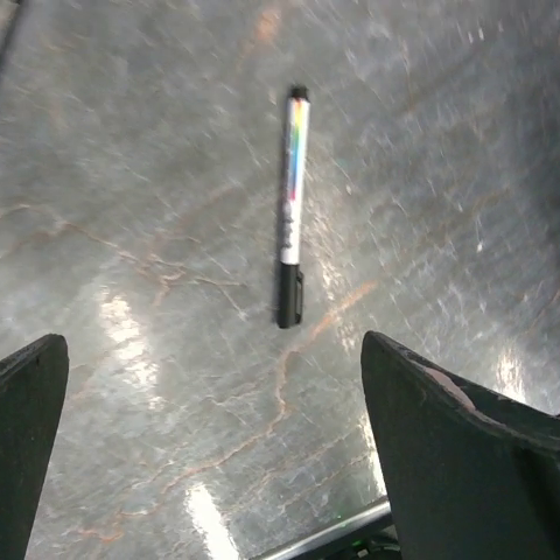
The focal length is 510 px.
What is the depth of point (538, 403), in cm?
38.5
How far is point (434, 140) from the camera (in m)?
0.312
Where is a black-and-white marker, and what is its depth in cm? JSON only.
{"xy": [292, 203], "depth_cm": 29.9}
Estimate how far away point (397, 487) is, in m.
0.118
